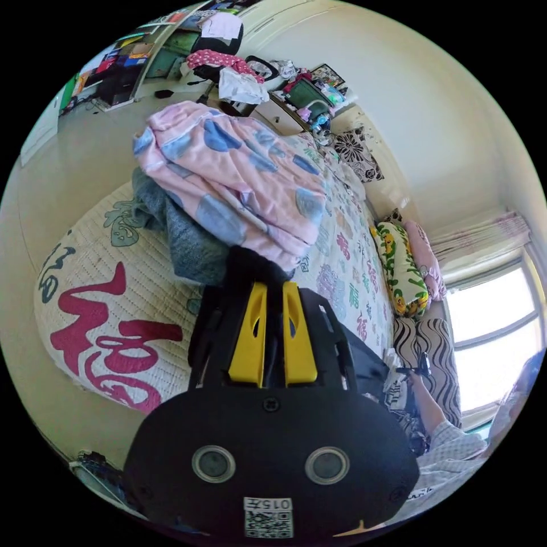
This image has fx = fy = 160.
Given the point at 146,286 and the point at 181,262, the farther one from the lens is the point at 146,286.
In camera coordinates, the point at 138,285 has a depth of 18.8cm.
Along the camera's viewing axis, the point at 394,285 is 131.6cm out.
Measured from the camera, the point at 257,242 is 18.2cm away.
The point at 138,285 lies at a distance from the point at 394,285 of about 177.1cm.
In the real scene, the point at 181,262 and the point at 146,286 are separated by 10.7cm, point to point.
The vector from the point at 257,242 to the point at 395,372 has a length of 116.0cm.
